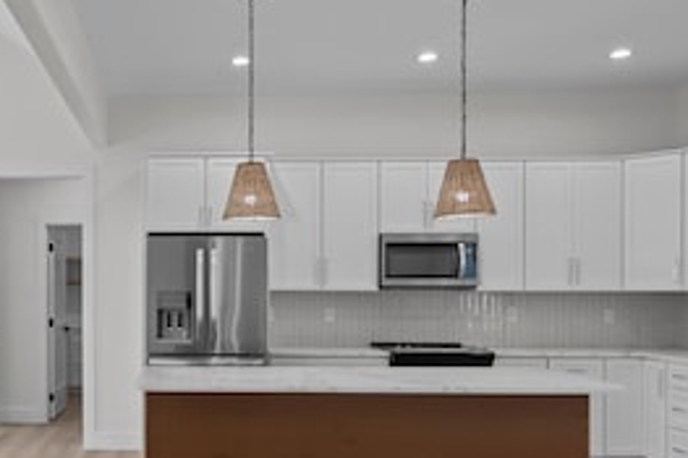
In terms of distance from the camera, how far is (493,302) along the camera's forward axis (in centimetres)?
682

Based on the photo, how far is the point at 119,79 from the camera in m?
6.02

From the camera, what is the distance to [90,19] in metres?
4.68

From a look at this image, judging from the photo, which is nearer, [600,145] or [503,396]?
[503,396]

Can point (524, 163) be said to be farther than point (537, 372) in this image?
Yes

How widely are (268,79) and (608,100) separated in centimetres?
282

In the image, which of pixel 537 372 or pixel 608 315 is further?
pixel 608 315

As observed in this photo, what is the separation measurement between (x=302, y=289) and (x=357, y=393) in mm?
2326

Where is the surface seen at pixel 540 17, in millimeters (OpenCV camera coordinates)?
(1096, -1246, 5276)

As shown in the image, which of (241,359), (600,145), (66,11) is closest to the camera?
(66,11)

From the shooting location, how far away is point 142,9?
15.0 ft

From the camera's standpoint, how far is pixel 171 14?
4.70 meters

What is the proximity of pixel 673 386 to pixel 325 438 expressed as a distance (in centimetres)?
310

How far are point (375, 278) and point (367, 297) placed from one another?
32 cm

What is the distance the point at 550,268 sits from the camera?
21.7 feet

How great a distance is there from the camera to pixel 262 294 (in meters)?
6.19

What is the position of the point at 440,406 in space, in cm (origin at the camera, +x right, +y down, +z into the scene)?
(46, 91, 416)

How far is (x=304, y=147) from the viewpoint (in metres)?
6.73

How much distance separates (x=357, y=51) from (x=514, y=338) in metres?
2.70

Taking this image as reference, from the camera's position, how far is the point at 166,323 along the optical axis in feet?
19.9

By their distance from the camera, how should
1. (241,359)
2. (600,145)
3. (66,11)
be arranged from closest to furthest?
(66,11) < (241,359) < (600,145)

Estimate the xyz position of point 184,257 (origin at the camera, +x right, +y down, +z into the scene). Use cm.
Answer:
(-127, 22, 610)

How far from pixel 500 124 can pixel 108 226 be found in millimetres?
3332
